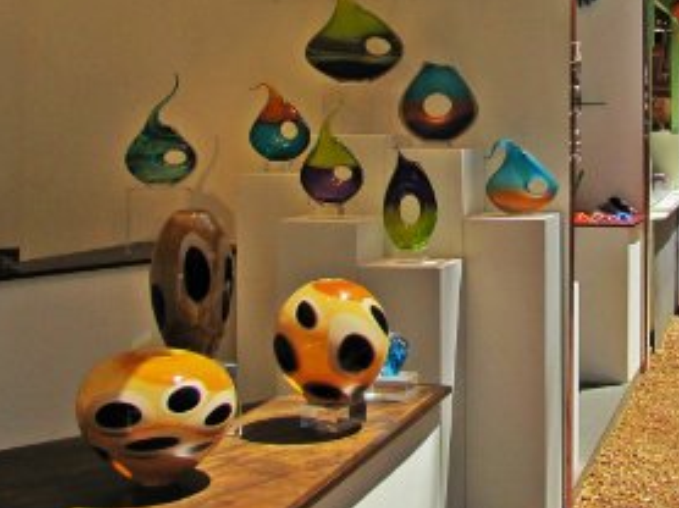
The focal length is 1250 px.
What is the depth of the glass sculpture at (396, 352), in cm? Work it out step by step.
Endpoints: (398, 332), (388, 378)
Real span ≈ 13.6 cm
Apparent span = sqrt((398 - 388)^2 + (378 - 332)^2) = 47 px
Depth = focal length * real span / apparent span = 1250 * 13.6 / 47 = 361.7 cm
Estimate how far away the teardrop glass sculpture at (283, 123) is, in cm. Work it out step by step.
Endpoints: (270, 84), (270, 163)
Real span ≈ 28.1 cm
Apparent span = 163 - 84 = 79 px
Depth = focal length * real span / apparent span = 1250 * 28.1 / 79 = 444.6 cm
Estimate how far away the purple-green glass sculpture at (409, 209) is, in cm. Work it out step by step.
Endpoints: (403, 153), (402, 252)
Real span ≈ 33.4 cm
Apparent span = sqrt((403 - 402)^2 + (252 - 153)^2) = 99 px
Depth = focal length * real span / apparent span = 1250 * 33.4 / 99 = 421.7 cm
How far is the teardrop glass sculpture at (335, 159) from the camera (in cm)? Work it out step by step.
Endpoints: (314, 138), (357, 194)
Real span ≈ 23.9 cm
Apparent span = sqrt((357 - 314)^2 + (194 - 138)^2) = 71 px
Depth = focal length * real span / apparent span = 1250 * 23.9 / 71 = 420.8 cm
